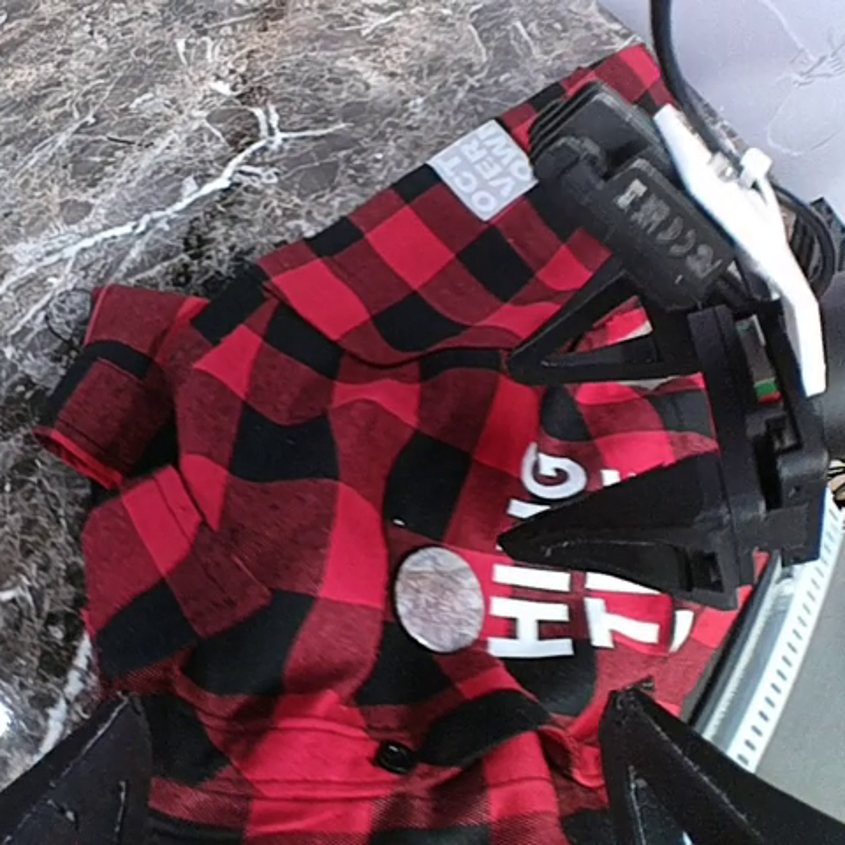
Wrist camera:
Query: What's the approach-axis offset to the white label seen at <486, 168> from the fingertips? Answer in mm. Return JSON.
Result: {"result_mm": 310}
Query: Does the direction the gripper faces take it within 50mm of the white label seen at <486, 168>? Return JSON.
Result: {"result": false}
